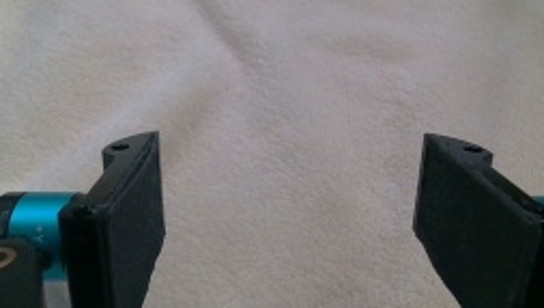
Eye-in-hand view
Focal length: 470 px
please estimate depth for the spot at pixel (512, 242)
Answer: 7.5 cm
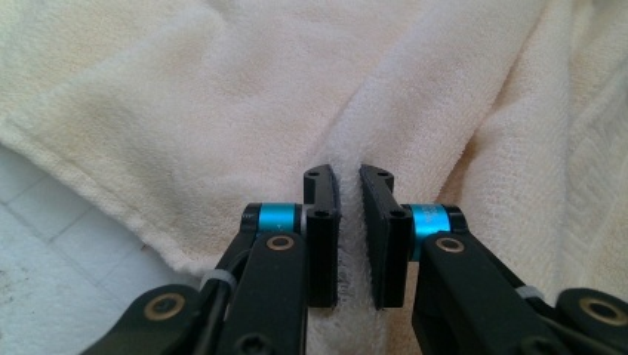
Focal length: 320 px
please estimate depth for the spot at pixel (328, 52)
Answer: 18.2 cm
